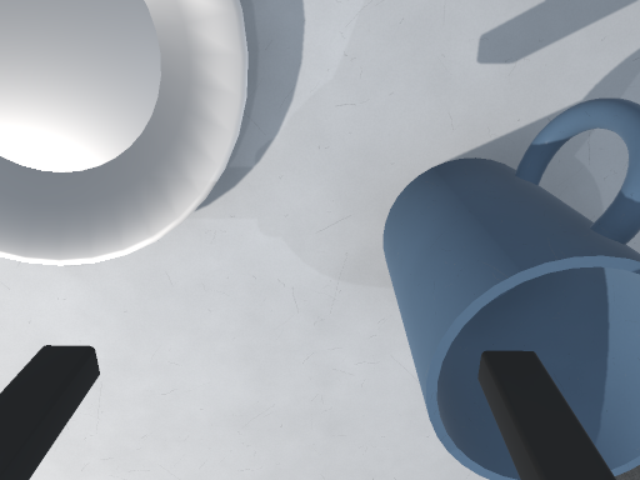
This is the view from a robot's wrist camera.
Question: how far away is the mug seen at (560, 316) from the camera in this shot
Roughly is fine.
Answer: It's 8 in away.

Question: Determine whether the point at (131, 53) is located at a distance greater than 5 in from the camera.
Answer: yep

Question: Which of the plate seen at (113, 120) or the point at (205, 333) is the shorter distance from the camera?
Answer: Pretty sure it's the plate seen at (113, 120).

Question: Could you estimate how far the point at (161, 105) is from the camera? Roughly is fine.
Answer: The camera is 8 in from the point at (161, 105).

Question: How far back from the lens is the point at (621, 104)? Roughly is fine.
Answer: Approximately 6 in.

